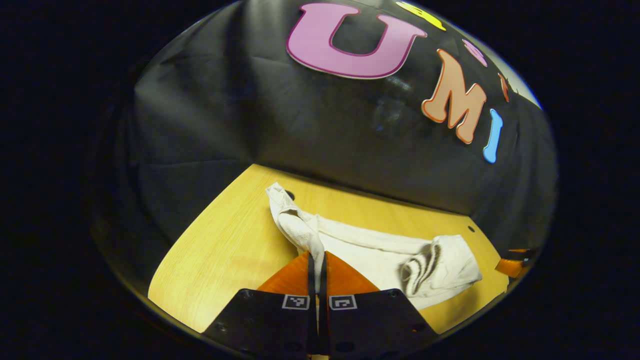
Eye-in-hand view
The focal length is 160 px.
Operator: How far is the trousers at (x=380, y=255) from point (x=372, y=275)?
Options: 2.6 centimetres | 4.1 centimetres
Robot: 4.1 centimetres
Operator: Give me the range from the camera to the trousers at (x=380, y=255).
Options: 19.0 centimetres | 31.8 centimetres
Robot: 19.0 centimetres
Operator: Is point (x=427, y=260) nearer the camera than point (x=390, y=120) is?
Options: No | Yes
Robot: Yes
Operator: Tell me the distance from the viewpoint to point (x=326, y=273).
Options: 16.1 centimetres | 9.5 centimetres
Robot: 9.5 centimetres
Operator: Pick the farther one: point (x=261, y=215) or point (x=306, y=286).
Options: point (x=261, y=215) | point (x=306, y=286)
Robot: point (x=261, y=215)
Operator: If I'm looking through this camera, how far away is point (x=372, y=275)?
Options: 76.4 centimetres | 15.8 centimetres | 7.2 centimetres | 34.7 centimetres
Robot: 15.8 centimetres
